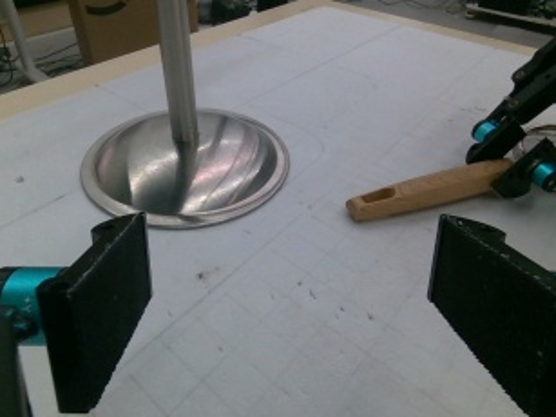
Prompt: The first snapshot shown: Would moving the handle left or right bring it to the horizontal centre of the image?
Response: Left

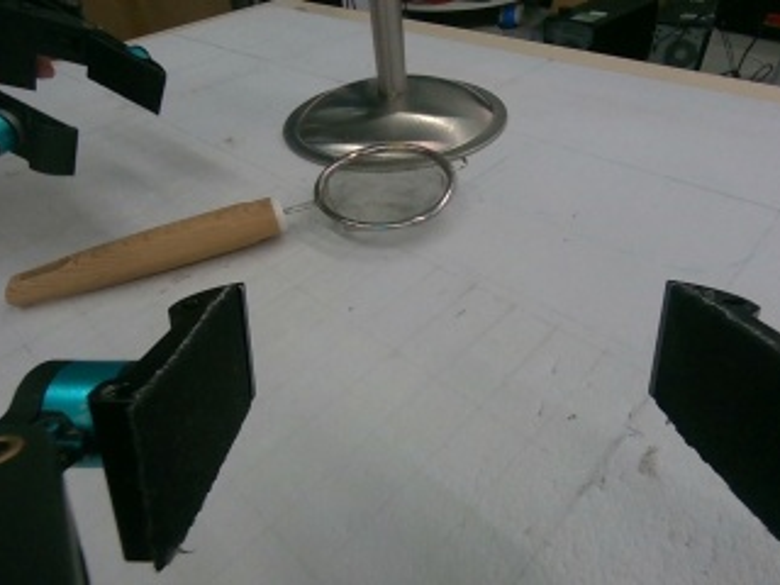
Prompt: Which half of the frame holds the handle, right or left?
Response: Left

